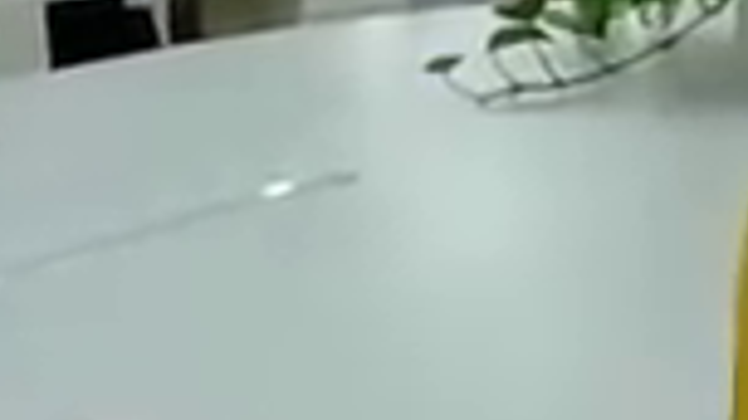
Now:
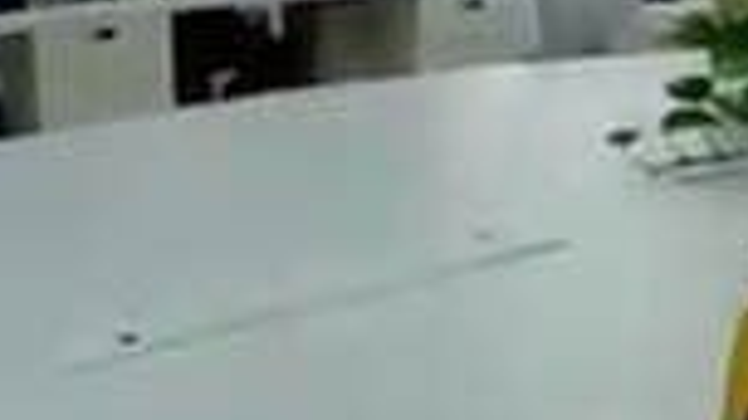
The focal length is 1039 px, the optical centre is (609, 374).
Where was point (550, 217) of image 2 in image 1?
[342, 152]
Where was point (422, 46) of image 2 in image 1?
[305, 24]
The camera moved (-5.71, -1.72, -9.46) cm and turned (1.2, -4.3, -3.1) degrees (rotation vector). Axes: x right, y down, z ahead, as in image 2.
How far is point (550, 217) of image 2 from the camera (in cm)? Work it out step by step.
Same point in image 1: (342, 152)
Lens distortion: too large to triangulate
Estimated depth ≈ 63.9 cm
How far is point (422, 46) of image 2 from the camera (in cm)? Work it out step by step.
Same point in image 1: (305, 24)
Lens distortion: too large to triangulate
Estimated depth ≈ 316.1 cm
